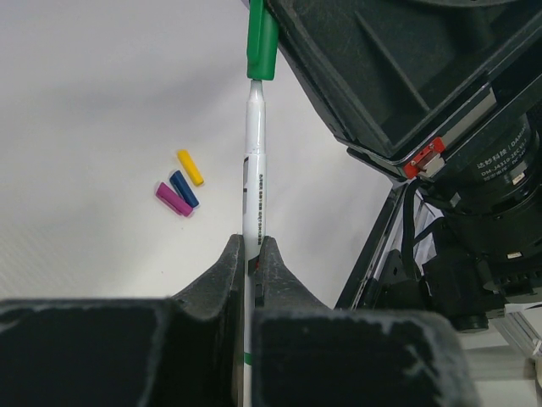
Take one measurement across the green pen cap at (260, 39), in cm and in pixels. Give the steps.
Real span ≈ 1.1 cm
Edge pixels: (247, 39), (277, 41)
Span in the image = √((277 - 247)² + (41 - 39)²) = 30 px
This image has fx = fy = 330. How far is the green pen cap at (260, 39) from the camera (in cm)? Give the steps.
Depth = focal length · real span / span in the image = 330 · 1.1 / 30 = 12.1 cm
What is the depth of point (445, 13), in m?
0.13
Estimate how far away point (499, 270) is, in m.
0.21
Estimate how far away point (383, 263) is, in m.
0.51
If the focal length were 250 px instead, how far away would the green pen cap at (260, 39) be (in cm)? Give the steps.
Depth = focal length · real span / span in the image = 250 · 1.1 / 30 = 9.2 cm
